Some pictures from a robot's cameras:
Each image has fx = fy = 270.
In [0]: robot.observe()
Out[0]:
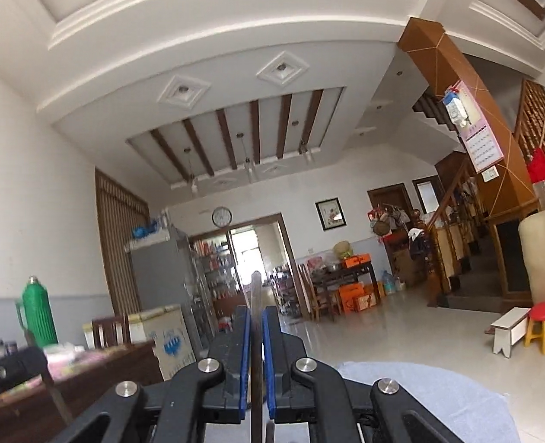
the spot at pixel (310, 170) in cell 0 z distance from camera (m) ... 5.15
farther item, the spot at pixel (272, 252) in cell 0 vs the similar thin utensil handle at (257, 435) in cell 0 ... spot at pixel (272, 252) in cell 0
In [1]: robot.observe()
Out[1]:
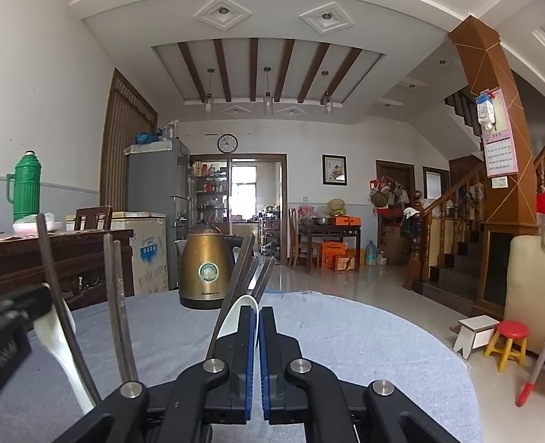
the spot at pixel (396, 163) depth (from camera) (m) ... 4.99
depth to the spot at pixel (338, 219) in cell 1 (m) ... 4.17
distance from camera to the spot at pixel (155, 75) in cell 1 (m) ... 2.82
